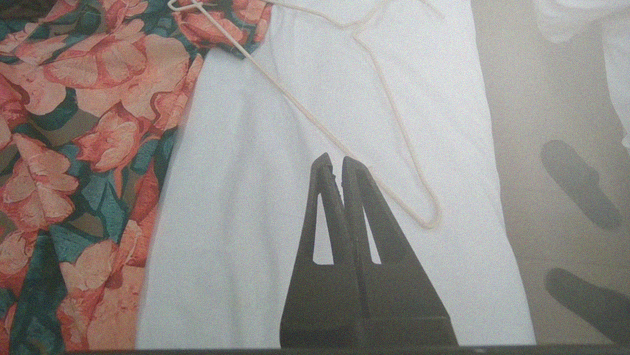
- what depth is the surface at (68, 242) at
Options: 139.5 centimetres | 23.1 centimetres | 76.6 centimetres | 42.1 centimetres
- 23.1 centimetres
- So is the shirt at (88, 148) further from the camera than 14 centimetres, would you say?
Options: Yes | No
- Yes
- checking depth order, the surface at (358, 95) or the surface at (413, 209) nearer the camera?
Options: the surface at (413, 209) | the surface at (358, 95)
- the surface at (413, 209)
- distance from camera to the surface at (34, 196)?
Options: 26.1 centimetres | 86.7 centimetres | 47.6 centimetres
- 26.1 centimetres
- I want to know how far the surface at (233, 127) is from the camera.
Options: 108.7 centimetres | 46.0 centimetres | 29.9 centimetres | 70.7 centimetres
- 29.9 centimetres
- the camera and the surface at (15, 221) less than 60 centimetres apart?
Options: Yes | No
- Yes
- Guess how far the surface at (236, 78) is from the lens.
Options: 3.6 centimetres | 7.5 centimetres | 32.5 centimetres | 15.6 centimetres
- 32.5 centimetres
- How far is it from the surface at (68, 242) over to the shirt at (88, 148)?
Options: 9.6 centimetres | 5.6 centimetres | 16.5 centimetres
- 9.6 centimetres
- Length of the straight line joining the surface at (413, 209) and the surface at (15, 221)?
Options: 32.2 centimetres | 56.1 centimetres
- 32.2 centimetres
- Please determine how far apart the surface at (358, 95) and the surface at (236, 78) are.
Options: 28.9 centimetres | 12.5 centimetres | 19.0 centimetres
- 12.5 centimetres
